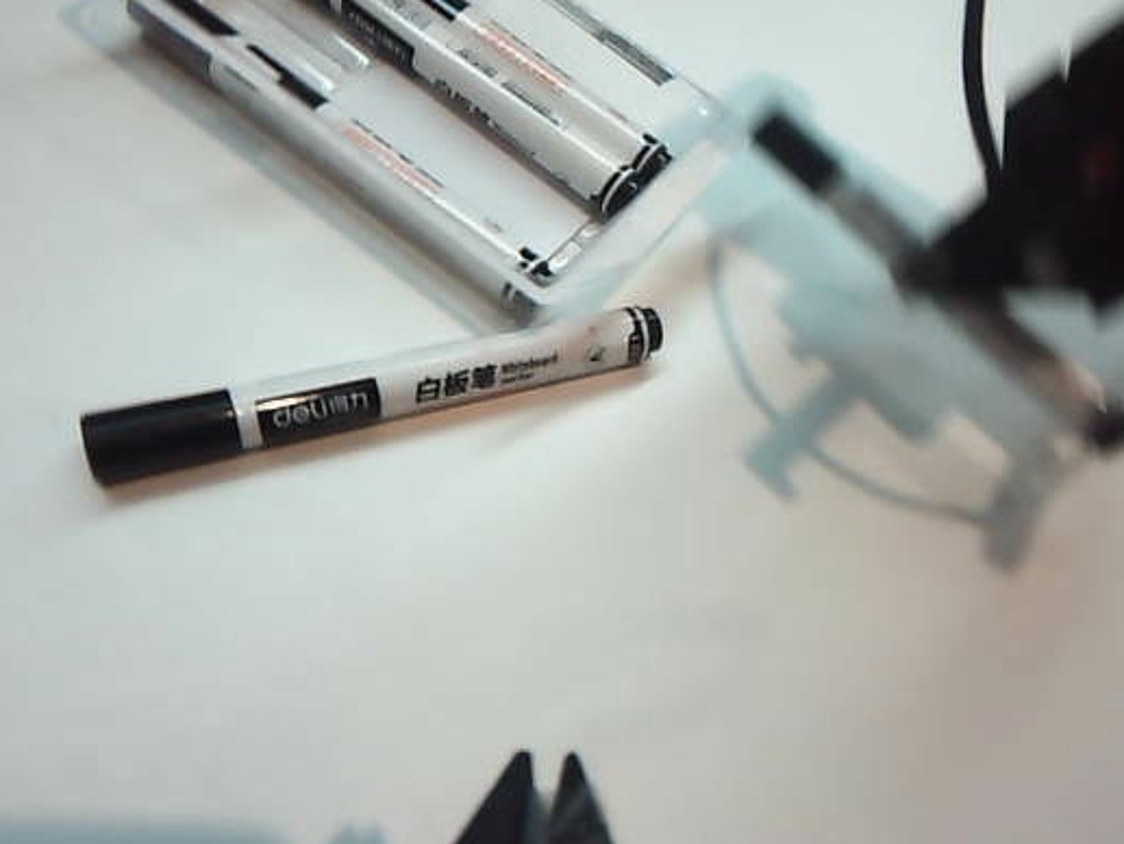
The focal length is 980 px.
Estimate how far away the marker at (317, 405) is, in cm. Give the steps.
Real size ≈ 14.2 cm
Endpoints: (85, 452), (661, 338)
Size in the image = sqrt((661 - 85)^2 + (452 - 338)^2) = 587 px
Depth = focal length * real size / size in the image = 980 * 14.2 / 587 = 23.7 cm
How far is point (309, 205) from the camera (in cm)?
27.6
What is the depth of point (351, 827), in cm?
20.5
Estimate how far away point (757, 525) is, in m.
0.269
